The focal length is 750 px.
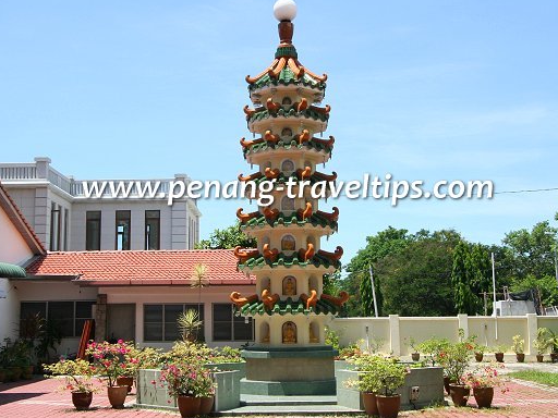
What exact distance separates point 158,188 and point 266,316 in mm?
23055

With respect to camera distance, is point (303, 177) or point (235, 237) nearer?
point (303, 177)

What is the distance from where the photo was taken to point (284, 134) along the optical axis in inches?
681

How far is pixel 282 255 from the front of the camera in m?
16.7

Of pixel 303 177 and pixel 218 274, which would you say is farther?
pixel 218 274

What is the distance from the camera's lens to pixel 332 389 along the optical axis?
1565 centimetres

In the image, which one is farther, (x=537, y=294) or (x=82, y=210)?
(x=537, y=294)

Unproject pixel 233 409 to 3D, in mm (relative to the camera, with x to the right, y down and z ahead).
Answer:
(-847, 3768, 14137)

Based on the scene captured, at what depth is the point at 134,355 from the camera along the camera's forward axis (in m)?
16.1

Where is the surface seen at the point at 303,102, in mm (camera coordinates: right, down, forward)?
(562, -2435, 17081)

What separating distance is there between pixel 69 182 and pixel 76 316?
45.0 ft

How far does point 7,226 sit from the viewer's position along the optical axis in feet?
83.6

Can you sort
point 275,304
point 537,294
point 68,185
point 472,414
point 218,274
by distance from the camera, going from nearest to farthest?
point 472,414, point 275,304, point 218,274, point 68,185, point 537,294

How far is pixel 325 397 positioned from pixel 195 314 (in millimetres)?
11166

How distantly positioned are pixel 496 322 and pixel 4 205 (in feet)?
59.0

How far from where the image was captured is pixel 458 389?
14.8 m

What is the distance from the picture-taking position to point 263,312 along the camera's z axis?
53.5ft

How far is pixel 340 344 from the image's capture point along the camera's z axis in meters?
27.7

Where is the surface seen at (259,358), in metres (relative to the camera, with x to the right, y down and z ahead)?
(-0.40, 3.17, 15.91)

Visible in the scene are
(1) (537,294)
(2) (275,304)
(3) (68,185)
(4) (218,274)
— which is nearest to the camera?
(2) (275,304)

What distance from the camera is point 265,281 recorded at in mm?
16877

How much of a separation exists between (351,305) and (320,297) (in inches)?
2265

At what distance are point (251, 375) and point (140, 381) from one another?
2332 millimetres
